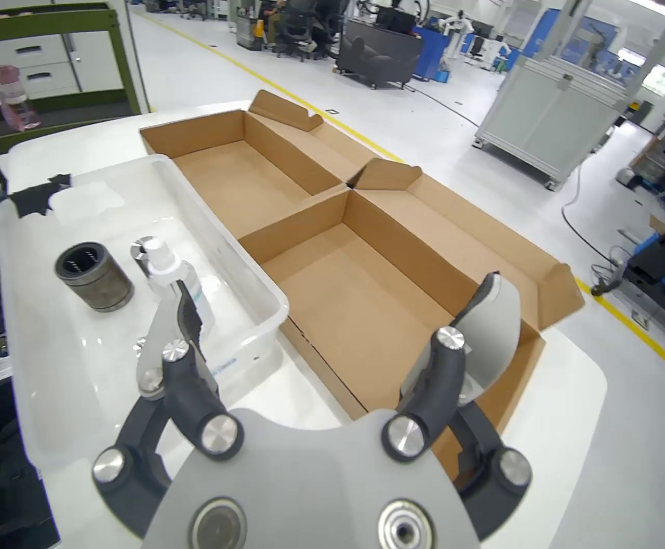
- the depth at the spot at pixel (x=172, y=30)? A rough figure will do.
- Maybe 3.6 m.
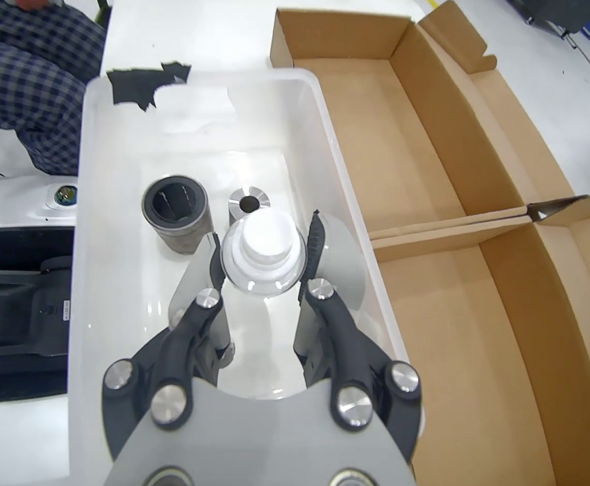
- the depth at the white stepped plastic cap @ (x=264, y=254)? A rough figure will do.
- Maybe 0.1 m.
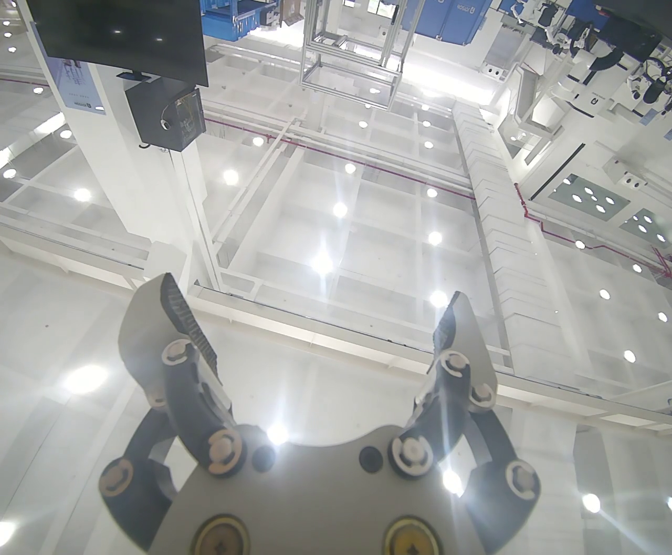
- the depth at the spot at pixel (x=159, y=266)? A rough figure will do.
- Maybe 2.0 m.
